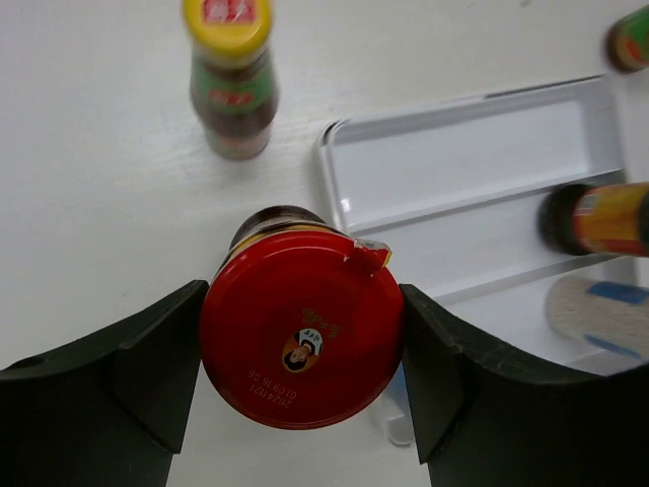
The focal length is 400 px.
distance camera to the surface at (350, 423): 14 inches.
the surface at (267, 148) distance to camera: 13 inches.
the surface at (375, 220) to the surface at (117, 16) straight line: 10 inches.
